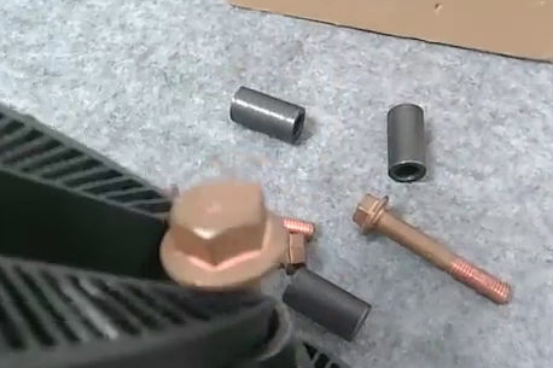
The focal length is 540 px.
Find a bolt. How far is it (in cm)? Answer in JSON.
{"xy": [372, 215], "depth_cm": 23.7}
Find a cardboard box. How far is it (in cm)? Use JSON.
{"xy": [514, 15], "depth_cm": 26.8}
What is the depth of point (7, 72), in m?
0.30
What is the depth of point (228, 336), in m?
0.09
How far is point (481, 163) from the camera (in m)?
0.27
